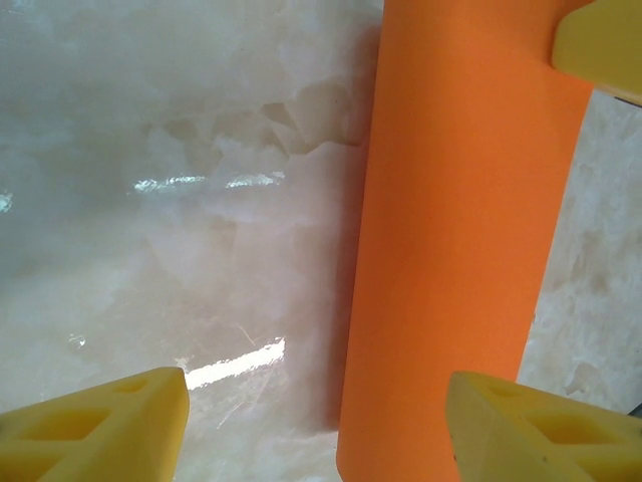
Query: What depth does the camera see the sheet at <462, 250> at? I need it in centimetres.
Result: ~13.1 centimetres
Query: What depth does the camera see pixel <383, 186> at? I need it in centimetres.
Result: ~13.3 centimetres
Query: What depth does the camera see pixel <491, 442> at? I need it in centimetres.
Result: ~7.3 centimetres
Query: What depth does the camera see pixel <127, 55> at? I need it in centimetres.
Result: ~12.3 centimetres
